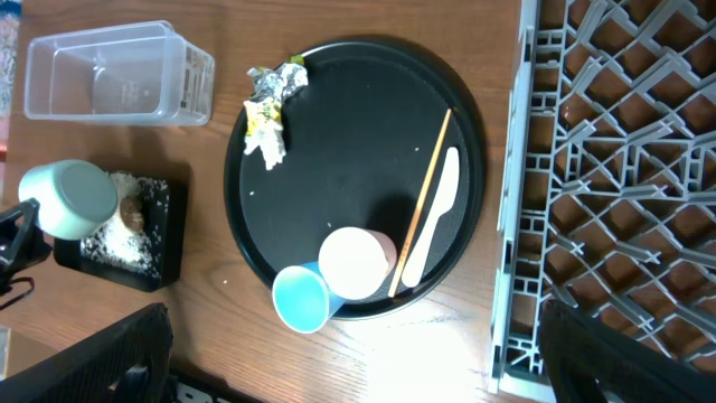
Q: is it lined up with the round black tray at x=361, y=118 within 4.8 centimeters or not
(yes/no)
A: Yes.
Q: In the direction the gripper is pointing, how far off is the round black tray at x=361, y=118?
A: About 40.7 centimeters, forward only.
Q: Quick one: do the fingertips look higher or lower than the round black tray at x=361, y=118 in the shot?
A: In the shot, the fingertips appear lower than the round black tray at x=361, y=118.
